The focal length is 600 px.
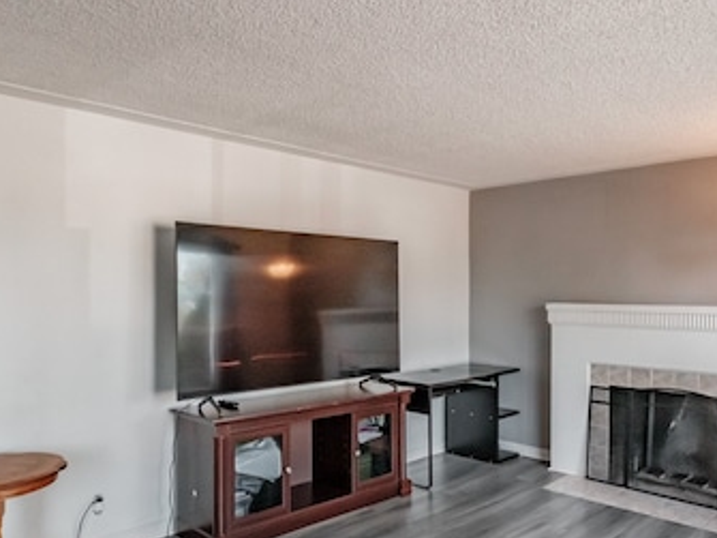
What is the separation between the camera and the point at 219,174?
366 centimetres

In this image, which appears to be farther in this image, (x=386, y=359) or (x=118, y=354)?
(x=386, y=359)

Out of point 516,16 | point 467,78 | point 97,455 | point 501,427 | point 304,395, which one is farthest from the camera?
point 501,427

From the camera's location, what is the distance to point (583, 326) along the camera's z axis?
13.8 ft

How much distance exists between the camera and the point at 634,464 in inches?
155

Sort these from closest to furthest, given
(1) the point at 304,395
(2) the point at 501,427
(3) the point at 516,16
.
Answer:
(3) the point at 516,16 < (1) the point at 304,395 < (2) the point at 501,427

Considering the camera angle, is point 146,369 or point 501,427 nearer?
point 146,369

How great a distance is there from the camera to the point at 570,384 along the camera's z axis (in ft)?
13.9

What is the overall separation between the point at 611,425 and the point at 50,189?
3.69 meters

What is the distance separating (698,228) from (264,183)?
2.91m

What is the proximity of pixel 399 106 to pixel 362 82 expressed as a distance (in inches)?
14.3

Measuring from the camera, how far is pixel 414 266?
482 centimetres

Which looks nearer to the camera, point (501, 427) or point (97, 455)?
point (97, 455)

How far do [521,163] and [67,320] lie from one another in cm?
299

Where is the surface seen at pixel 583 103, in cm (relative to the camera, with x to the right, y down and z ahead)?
(110, -80, 286)

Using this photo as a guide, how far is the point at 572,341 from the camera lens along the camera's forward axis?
4241mm

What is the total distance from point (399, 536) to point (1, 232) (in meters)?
2.51

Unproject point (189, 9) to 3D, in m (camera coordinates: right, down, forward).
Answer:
(-0.54, -0.84, 2.02)

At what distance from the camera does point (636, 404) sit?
3.94m

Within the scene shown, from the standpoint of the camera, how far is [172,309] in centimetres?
341

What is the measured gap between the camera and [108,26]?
2.16 meters

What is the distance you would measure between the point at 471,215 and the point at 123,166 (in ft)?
9.99

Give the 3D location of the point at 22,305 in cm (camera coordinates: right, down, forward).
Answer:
(-157, 18, 295)
